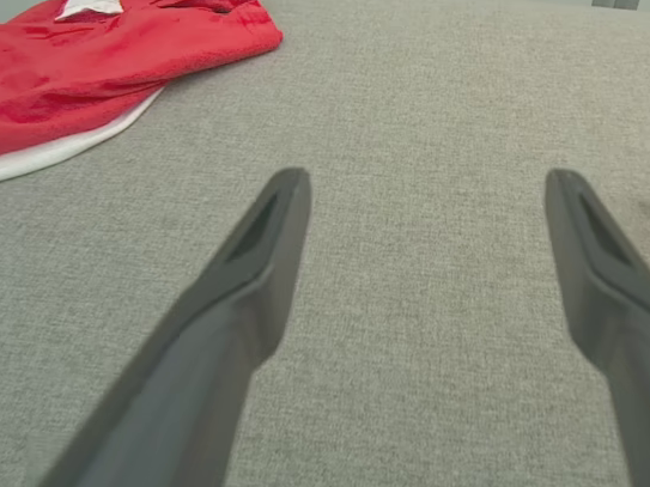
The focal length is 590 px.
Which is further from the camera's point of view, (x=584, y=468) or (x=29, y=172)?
(x=29, y=172)

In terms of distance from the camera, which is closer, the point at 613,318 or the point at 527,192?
the point at 613,318

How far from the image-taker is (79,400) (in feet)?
0.74

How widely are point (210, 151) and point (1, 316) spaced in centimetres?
11.6

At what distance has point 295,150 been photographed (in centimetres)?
30.4

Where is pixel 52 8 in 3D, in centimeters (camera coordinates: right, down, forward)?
(-21.9, -18.9, 47.5)

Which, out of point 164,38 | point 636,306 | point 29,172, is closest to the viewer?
point 636,306

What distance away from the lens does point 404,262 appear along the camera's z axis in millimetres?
251

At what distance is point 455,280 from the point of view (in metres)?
0.24

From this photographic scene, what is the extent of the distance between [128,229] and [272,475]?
0.13 meters

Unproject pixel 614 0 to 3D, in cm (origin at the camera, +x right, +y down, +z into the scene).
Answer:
(40.9, -34.2, 74.1)

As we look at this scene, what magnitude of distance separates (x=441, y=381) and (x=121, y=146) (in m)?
0.21

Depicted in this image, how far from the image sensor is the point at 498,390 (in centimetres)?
21.5

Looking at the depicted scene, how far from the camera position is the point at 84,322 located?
246 millimetres

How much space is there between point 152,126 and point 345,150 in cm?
10.9

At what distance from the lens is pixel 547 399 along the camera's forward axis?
8.29 inches

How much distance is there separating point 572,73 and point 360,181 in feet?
0.57

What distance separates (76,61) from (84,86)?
0.05 m

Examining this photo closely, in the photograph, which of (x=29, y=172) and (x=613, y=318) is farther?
(x=29, y=172)

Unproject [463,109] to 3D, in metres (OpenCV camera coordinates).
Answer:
(0.080, -0.077, 0.324)

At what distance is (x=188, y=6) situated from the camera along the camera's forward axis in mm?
432

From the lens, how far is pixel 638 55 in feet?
1.21

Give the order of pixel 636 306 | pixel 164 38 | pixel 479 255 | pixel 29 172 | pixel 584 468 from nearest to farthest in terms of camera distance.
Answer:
pixel 636 306, pixel 584 468, pixel 479 255, pixel 29 172, pixel 164 38
